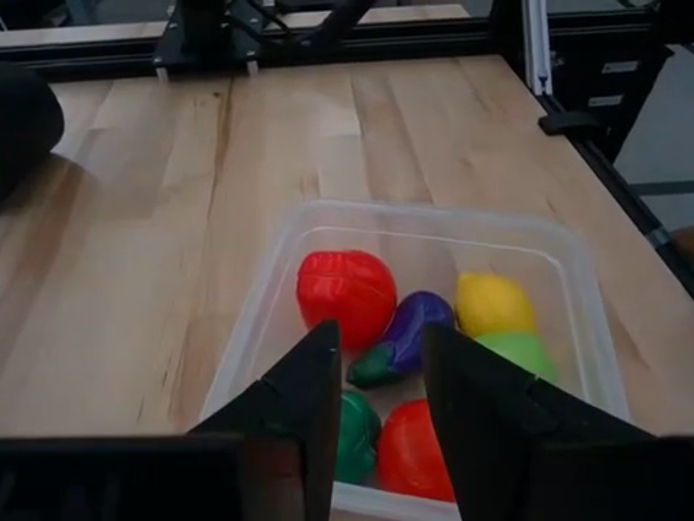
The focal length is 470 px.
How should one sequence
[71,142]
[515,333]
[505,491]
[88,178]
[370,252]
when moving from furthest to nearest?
[71,142] > [88,178] > [370,252] > [515,333] > [505,491]

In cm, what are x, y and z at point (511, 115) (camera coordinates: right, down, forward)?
(17.4, -15.5, 50.0)

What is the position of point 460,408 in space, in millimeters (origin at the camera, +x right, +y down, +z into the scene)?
(20, 26, 81)

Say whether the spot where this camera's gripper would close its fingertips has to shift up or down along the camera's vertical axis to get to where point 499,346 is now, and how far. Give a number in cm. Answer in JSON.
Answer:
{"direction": "down", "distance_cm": 2.2}

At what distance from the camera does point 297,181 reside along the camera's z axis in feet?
1.373

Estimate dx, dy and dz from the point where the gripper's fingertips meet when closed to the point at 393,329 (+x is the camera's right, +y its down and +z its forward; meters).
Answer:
(0.018, 0.019, 0.156)

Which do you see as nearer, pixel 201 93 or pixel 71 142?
pixel 71 142

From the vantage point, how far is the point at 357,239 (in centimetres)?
28.6

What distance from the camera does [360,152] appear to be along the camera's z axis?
1.481ft

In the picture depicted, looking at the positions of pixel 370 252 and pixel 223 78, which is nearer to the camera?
pixel 370 252

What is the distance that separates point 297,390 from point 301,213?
0.714 feet

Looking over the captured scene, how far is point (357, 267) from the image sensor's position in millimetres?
265

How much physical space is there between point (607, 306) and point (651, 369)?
0.162ft

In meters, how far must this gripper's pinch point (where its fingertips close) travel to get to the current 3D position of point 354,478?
0.128

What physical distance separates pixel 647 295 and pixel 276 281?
25.3 cm

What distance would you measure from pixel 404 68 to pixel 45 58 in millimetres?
460

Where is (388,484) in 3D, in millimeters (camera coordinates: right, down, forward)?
(18, 98, 203)

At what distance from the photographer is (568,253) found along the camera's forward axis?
0.839ft

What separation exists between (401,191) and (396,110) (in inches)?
5.71

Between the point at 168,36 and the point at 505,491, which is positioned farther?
the point at 168,36

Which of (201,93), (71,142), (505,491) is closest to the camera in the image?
(505,491)

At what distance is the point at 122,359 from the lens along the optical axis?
0.290 metres

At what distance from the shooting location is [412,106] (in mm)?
513

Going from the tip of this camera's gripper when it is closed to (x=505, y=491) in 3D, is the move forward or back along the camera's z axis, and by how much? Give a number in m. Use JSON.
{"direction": "back", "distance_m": 0.044}

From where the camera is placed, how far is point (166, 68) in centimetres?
55.6

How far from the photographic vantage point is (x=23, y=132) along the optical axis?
0.393 meters

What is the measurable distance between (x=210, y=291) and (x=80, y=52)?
468mm
